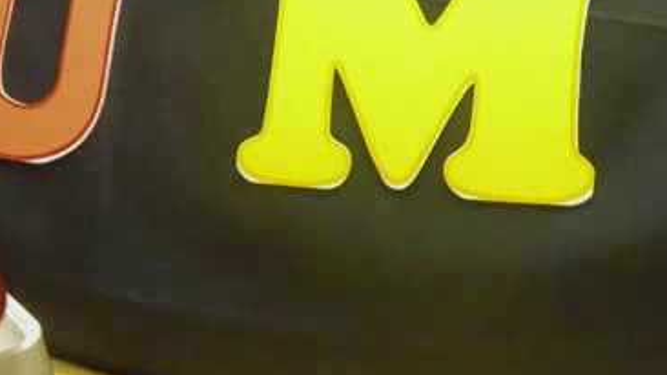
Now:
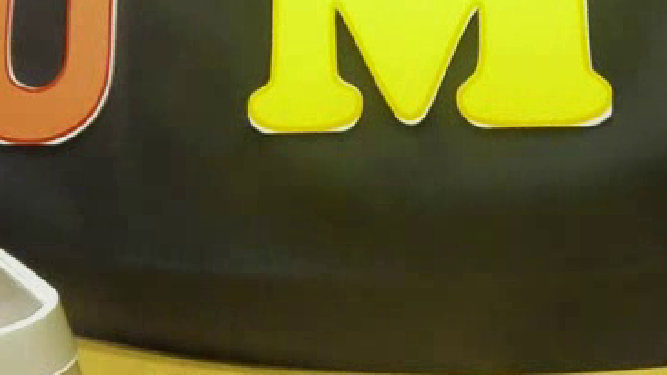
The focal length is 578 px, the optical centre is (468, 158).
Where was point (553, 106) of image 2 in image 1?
[536, 183]
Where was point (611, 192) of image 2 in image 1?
[582, 266]
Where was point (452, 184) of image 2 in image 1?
[430, 248]
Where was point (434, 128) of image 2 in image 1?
[419, 194]
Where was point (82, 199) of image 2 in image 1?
[59, 222]
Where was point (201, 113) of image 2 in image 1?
[188, 152]
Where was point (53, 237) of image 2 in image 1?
[24, 257]
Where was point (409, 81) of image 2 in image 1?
[399, 146]
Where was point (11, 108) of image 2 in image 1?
out of view
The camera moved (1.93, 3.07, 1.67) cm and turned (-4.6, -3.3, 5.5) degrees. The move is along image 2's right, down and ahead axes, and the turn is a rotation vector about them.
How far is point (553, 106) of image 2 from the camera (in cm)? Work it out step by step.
In image 1: (536, 183)
Lens distortion: too large to triangulate
Depth by eye ≈ 58.7 cm
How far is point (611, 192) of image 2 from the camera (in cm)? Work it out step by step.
In image 1: (582, 266)
Lens distortion: too large to triangulate
Depth by eye ≈ 60.4 cm
